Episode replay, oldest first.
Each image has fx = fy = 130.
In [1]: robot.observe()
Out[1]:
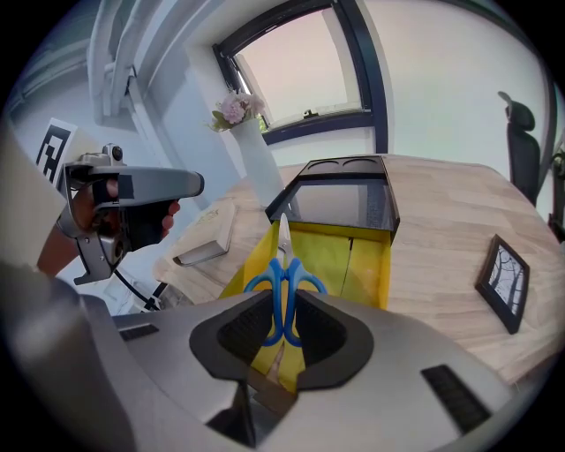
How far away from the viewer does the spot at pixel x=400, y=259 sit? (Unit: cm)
Approximately 16.5 centimeters.
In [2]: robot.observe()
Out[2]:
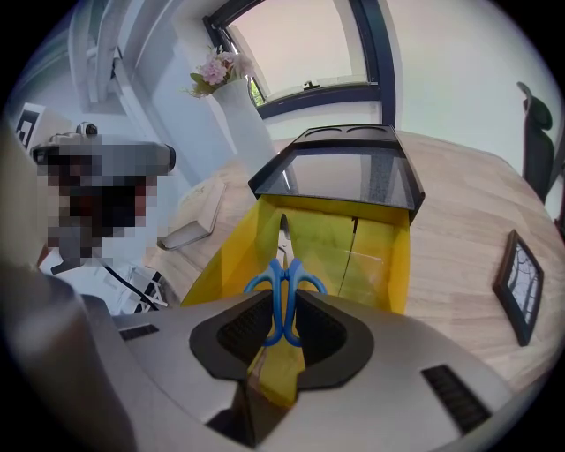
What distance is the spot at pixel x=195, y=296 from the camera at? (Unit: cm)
Approximately 13.2 centimeters.
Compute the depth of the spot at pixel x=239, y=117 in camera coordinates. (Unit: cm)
Approximately 23.0 centimeters.
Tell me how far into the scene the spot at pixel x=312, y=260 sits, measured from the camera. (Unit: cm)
Approximately 15.8 centimeters.
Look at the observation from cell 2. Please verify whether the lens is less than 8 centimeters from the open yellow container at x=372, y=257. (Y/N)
N.
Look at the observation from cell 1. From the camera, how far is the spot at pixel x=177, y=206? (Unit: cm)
Approximately 12.5 centimeters.
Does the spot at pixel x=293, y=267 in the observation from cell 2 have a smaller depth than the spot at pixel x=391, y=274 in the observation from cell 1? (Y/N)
Y.
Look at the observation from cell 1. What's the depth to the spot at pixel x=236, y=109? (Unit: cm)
Approximately 20.2 centimeters.
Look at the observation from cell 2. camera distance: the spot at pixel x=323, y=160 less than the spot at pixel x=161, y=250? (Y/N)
Y.
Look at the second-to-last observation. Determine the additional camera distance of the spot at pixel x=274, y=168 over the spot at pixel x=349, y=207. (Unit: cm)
Approximately 14.9 centimeters.
